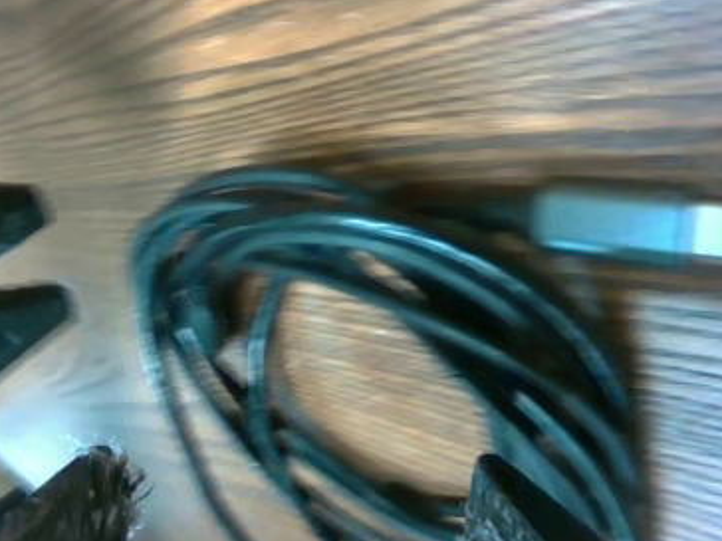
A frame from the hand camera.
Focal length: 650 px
What depth does the camera see point <488, 335> at?
(A) 0.076 m (B) 0.118 m
Answer: B
From where this photo was taken, how far away is point <157, 133>?
(A) 0.070 m (B) 0.176 m (C) 0.111 m
Answer: B
Please report the distance between the lens and point <34, 244>.
(A) 0.152 m (B) 0.295 m
Answer: B
what depth is point <441, 391> at
(A) 0.149 m (B) 0.269 m
Answer: A
From where this photo was taken, how far away is point <498, 199>?
(A) 0.060 m (B) 0.031 m (C) 0.114 m
Answer: C
Compute the norm of the vector from point <389, 46> to point <488, 335>.
(A) 0.054 m (B) 0.186 m (C) 0.123 m (D) 0.082 m
Answer: A
Are the camera and point <389, 46> separated by more than 0.066 m?
(A) Yes (B) No
Answer: A
Does point <625, 353> fall at a range of less than 0.2 m from the camera?
(A) No (B) Yes
Answer: B
